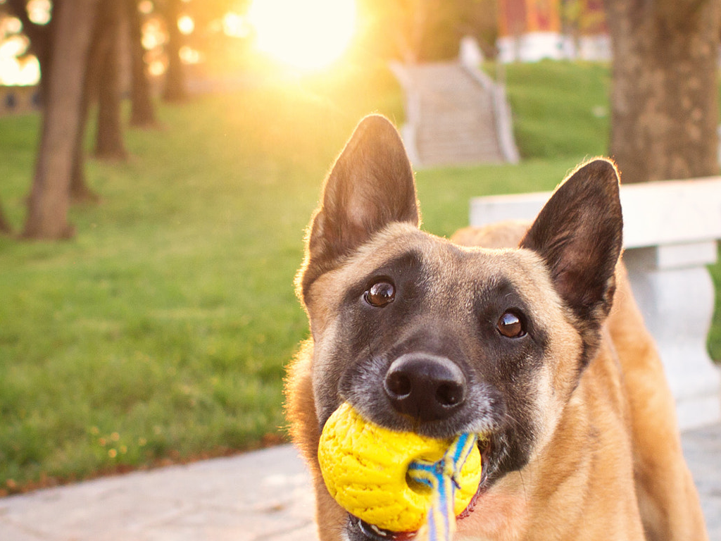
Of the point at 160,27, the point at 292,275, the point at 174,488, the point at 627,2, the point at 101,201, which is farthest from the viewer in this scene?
the point at 160,27

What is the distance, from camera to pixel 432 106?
31.2m

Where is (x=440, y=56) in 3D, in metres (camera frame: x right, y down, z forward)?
(4.52, -12.02, 53.30)

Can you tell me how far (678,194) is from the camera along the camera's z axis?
5008mm

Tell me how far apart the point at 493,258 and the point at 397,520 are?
827mm

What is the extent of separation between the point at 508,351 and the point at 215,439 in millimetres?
3684

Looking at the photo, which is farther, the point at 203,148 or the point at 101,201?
the point at 203,148

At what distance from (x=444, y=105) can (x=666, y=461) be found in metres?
29.0

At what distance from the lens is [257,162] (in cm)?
2447

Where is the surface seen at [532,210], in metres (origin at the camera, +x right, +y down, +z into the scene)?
(0.84, -0.29, 4.58)

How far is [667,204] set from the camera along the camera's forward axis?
4.93 m

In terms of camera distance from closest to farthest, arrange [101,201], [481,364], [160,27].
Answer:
1. [481,364]
2. [101,201]
3. [160,27]

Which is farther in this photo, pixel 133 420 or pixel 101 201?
pixel 101 201

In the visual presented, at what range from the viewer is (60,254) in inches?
527

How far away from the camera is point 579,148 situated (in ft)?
84.8

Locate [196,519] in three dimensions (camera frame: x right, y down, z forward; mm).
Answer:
(-742, 1142, 4491)

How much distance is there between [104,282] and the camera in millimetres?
10268

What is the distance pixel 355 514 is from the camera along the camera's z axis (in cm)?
186

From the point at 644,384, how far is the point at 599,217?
2.39ft

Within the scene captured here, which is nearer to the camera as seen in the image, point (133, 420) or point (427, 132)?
point (133, 420)

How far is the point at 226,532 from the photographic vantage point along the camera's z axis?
4290 millimetres

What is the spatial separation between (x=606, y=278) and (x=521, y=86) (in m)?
32.0

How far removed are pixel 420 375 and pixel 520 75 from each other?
35.4m
